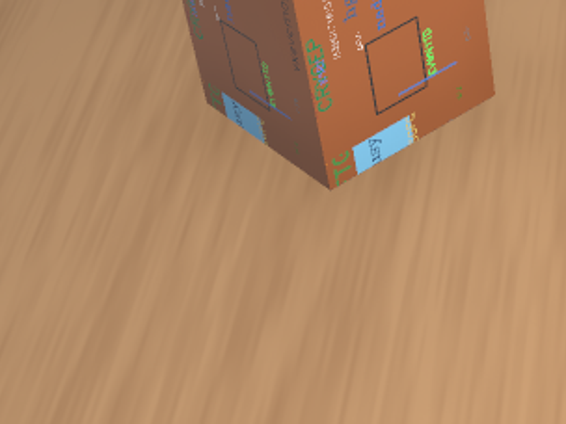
estimated depth of pixel (458, 56) ... 0.560 m
pixel (278, 6) to pixel (228, 2) dist ... 0.032 m
depth at pixel (17, 413) ... 0.498 m
pixel (228, 2) camera range ... 0.549 m
